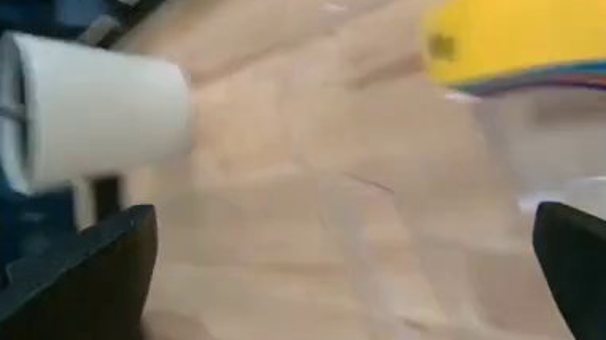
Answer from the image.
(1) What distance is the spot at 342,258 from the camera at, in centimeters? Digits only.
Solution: 33.9
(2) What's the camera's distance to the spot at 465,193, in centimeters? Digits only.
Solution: 26.3
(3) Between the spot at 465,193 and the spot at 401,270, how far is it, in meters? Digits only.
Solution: 0.065
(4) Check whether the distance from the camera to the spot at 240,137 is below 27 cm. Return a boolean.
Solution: false
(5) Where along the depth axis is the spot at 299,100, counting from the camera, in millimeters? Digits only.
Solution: 358
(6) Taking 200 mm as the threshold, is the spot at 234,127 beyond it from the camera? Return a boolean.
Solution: true
